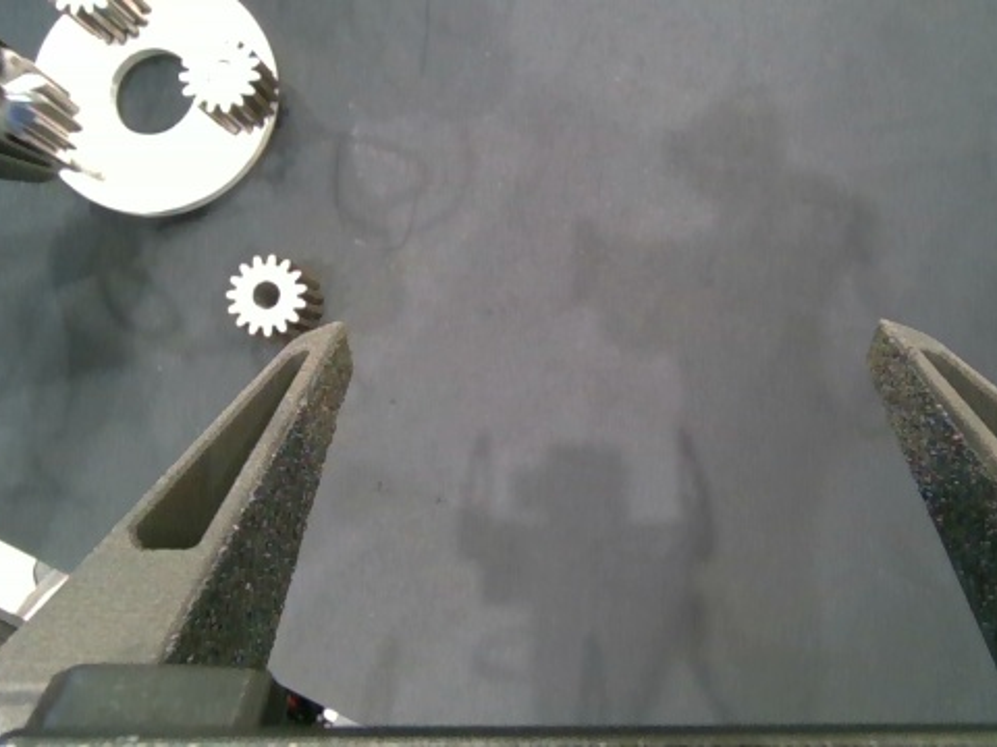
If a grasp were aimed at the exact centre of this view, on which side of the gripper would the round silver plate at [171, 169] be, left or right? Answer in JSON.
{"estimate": "left"}
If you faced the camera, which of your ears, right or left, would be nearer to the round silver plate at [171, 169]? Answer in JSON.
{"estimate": "right"}
